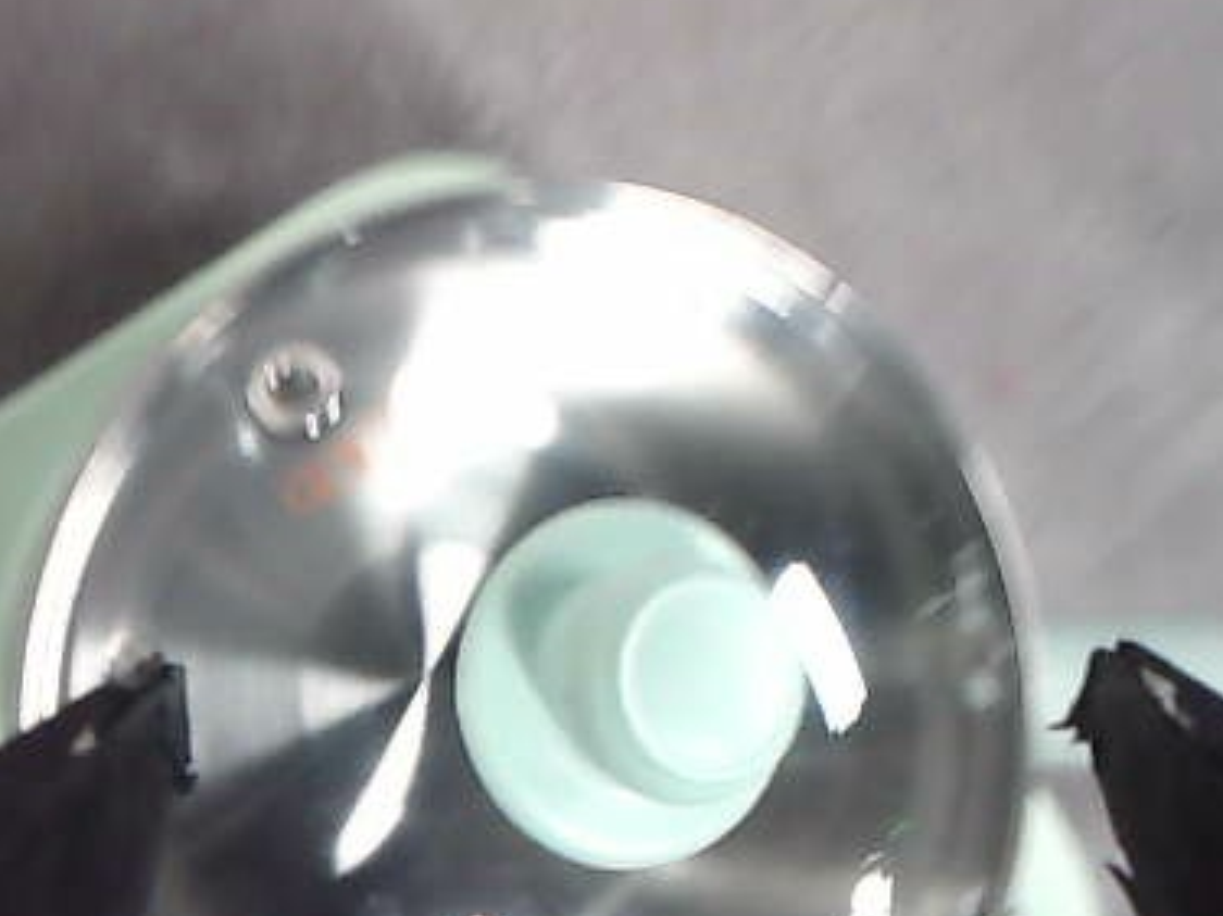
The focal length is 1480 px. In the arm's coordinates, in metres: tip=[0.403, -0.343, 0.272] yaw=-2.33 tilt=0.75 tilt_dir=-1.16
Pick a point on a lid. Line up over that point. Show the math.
Lid: pixel (392, 503)
Spot straight below the gripper: (426, 752)
Gap right in the image: about -0.006 m
Gap up in the image: about 0.034 m
Image right, in the arm's axes = (cos(yaw), sin(yaw)) = (cos(-2.33), sin(-2.33)) = (-0.688, -0.725)
Image up, in the arm's axes = (-sin(yaw), cos(yaw)) = (0.725, -0.688)
Move = gap right * image right + gap up * image up = -0.006 * (-0.688, -0.725) + 0.034 * (0.725, -0.688) = (0.029, -0.019) m
New position = tip + move = (0.403, -0.343) + (0.029, -0.019) = (0.432, -0.362) m
Length of the move = sqrt(0.029^2 + (-0.019)^2) = 0.035 m
Already lined up (within 0.02 m)? 0.035 >= 0.02, so no
